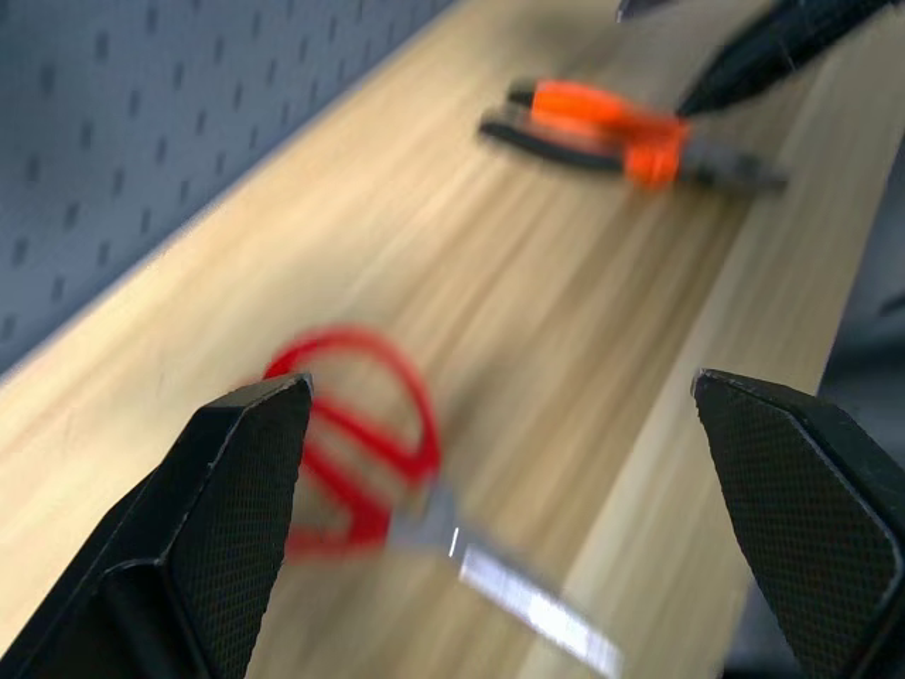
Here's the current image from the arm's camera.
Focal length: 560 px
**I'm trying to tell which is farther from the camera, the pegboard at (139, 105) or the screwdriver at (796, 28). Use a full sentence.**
Seen from the camera, of the pegboard at (139, 105) and the screwdriver at (796, 28) the further one is the pegboard.

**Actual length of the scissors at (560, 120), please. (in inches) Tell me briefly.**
Along its longest axis, the scissors at (560, 120) measures 6.1 in.

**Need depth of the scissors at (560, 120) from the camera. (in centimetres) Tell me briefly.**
The scissors at (560, 120) sits 31.0 cm from the camera.

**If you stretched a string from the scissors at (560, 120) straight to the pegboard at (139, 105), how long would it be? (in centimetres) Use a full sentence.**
The direct distance between the scissors at (560, 120) and the pegboard at (139, 105) works out to 21.2 cm.

